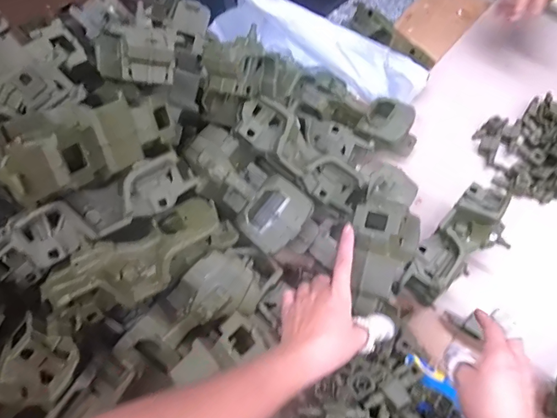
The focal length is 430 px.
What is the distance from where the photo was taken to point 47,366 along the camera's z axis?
0.380 metres

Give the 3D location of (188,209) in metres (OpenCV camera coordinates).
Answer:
(-0.098, 0.000, 0.470)

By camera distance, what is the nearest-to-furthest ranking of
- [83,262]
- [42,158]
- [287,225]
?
[42,158]
[83,262]
[287,225]

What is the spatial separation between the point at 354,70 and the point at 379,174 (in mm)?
185

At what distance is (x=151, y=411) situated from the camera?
28.4cm

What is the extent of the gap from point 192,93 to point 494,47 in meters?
0.553

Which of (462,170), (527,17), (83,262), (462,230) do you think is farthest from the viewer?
(527,17)

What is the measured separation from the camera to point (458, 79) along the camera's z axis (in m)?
0.716

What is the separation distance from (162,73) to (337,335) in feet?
1.012

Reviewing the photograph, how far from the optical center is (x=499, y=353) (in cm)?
38.2

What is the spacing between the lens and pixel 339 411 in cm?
41.0

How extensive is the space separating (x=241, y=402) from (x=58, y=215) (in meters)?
0.246

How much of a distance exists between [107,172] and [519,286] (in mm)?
522

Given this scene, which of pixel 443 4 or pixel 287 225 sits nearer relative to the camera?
pixel 287 225

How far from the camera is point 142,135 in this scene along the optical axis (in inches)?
17.51

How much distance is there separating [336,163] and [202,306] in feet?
0.747

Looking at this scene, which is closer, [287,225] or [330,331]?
[330,331]

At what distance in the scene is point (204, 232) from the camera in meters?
0.426

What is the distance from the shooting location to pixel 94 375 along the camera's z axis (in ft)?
1.291

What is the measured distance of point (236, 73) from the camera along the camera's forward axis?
46.2cm

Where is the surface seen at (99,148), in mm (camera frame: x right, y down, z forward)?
(-167, -57, 403)

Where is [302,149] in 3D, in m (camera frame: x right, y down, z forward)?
(0.031, -0.075, 0.543)

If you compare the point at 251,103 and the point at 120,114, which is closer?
the point at 120,114
